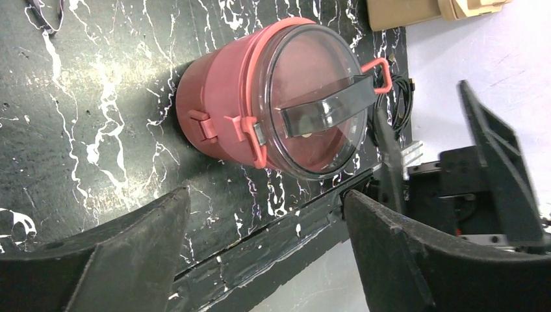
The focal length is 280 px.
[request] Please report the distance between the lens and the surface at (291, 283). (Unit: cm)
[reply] 52.3
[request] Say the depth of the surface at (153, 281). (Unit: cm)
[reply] 10.2
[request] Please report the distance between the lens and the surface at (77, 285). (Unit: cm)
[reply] 6.2
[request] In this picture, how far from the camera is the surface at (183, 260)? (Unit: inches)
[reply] 15.0
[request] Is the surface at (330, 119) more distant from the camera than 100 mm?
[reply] yes
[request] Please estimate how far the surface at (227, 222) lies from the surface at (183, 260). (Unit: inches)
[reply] 3.2
